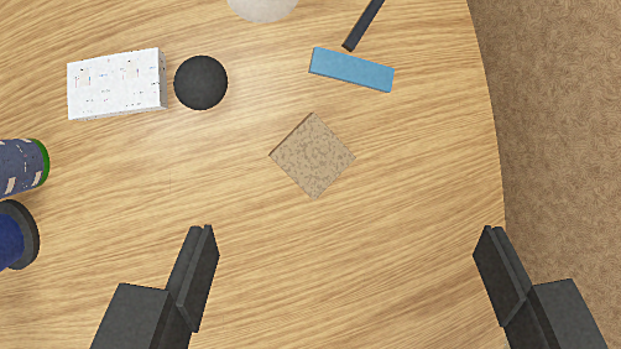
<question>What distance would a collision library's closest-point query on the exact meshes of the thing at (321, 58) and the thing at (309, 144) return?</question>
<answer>45 mm</answer>
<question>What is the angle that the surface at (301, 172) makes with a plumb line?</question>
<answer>90 degrees</answer>
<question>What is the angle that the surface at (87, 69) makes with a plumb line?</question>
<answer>90 degrees</answer>
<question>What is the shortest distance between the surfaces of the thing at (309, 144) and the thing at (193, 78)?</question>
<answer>77 mm</answer>
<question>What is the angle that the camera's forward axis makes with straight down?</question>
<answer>14 degrees</answer>
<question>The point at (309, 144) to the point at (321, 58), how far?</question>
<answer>98 mm</answer>
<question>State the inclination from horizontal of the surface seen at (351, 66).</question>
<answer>0 degrees</answer>
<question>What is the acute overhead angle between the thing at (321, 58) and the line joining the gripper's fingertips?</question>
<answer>10 degrees</answer>
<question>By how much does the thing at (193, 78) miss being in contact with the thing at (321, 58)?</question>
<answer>92 mm</answer>
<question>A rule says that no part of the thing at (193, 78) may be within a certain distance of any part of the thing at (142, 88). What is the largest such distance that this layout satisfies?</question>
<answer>13 mm</answer>
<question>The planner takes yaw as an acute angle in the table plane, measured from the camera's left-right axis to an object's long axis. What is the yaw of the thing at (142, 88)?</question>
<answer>5 degrees</answer>
